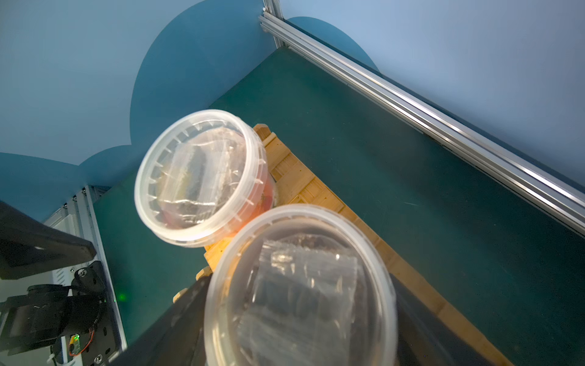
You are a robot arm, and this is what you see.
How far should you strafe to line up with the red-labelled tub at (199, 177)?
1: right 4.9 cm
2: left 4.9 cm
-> 2
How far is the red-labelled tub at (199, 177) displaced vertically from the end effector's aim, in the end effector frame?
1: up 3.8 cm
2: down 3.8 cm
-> 1
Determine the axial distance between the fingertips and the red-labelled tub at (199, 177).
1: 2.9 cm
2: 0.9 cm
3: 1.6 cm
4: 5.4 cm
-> 1
